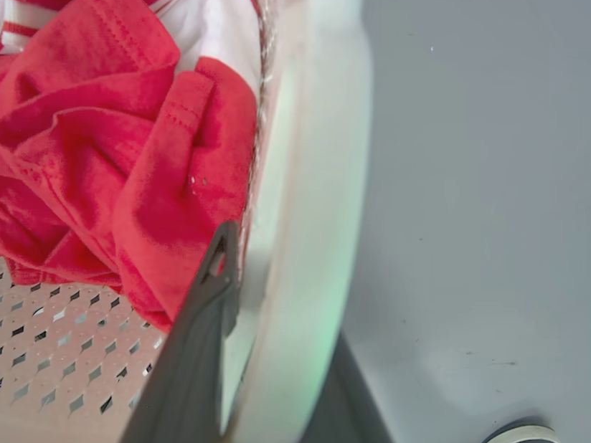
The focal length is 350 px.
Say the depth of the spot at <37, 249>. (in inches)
Approximately 6.3 in
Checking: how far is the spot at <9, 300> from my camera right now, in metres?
Approximately 0.178 m
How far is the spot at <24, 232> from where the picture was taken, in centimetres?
Approximately 15.6 cm
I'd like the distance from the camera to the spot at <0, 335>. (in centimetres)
Approximately 16.3 cm
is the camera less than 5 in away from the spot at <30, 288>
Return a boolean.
False
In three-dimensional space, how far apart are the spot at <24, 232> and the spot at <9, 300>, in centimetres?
Approximately 5.4 cm
